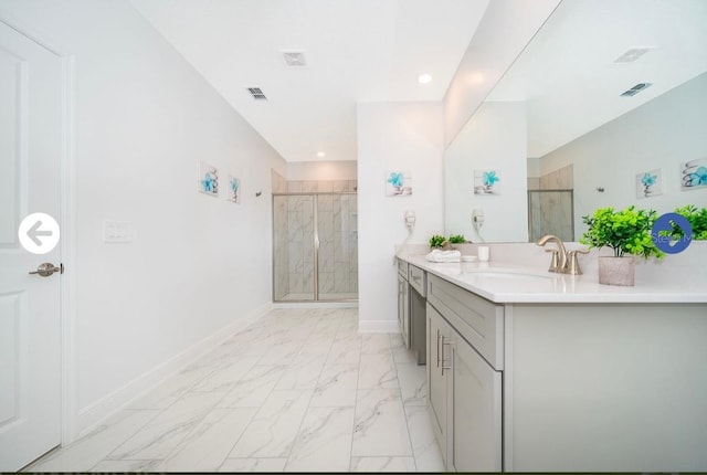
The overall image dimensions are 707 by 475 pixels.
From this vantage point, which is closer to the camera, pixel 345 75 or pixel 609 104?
pixel 609 104

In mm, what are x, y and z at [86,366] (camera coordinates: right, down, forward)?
(-1422, 686, 1565)

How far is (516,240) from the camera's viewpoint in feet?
6.13

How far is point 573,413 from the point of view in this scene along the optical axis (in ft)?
2.42

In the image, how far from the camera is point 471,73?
92.0 inches

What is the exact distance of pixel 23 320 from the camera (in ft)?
4.25

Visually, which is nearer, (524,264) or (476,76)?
(524,264)

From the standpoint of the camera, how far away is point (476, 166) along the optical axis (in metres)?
2.33

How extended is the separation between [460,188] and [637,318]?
2.06m

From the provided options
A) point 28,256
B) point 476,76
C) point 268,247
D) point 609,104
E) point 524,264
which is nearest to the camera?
point 609,104

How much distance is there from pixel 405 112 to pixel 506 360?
3.04 metres

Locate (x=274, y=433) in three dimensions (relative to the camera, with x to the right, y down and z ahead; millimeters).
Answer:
(-405, 1005, 1506)

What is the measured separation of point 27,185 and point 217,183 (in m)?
1.69

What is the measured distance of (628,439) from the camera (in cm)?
72

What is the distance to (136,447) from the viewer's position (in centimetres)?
142

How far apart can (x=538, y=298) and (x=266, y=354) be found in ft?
8.02

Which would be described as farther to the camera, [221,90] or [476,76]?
[221,90]

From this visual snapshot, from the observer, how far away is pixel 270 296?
14.9 feet

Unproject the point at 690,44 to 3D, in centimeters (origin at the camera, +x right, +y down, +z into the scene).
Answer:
(100, -57, 87)

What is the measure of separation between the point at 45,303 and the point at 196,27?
6.60 feet

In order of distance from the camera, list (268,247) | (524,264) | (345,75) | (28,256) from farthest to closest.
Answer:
(268,247), (345,75), (524,264), (28,256)

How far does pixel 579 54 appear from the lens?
124 cm

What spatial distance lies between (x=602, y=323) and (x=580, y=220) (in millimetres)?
716
